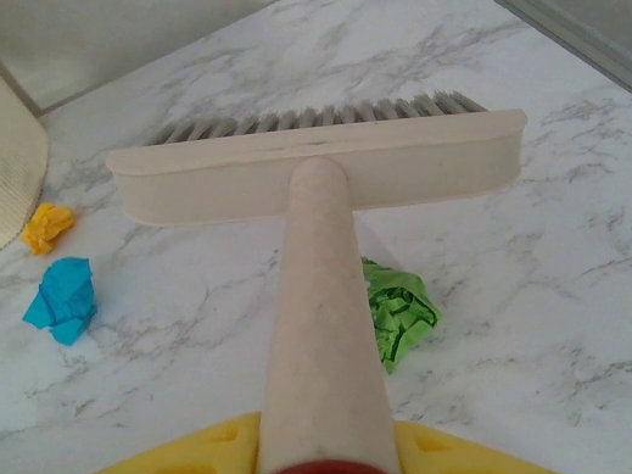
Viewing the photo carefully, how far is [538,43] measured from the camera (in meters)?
0.383

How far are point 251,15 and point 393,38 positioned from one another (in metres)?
0.196

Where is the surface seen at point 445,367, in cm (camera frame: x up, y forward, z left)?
(-6.9, 24.9, -6.8)

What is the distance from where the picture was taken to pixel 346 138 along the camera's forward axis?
168 millimetres

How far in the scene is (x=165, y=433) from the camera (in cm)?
27.4

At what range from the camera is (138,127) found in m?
0.483

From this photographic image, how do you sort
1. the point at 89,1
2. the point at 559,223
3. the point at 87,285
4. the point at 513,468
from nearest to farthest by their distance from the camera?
the point at 513,468
the point at 559,223
the point at 87,285
the point at 89,1

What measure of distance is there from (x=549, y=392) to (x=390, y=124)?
0.155 meters

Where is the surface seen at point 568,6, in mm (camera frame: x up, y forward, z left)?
(216, 448, -237)

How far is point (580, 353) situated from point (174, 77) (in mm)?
463

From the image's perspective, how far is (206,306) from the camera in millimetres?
322

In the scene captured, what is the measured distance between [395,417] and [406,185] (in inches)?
5.26

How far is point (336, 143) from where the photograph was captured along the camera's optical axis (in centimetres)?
16.6

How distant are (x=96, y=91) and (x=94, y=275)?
27.8 cm

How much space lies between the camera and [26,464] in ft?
0.947

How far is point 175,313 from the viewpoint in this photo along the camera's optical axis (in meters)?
0.325

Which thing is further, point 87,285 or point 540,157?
point 87,285

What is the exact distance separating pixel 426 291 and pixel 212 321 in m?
0.139

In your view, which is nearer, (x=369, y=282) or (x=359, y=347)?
(x=359, y=347)

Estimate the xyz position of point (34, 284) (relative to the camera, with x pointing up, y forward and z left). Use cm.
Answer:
(-3.8, 38.6, 22.5)

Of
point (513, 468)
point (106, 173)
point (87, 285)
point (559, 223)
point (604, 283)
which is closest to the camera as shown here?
point (513, 468)

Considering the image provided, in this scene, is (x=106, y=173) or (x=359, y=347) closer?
(x=359, y=347)

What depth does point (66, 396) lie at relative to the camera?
0.311 meters
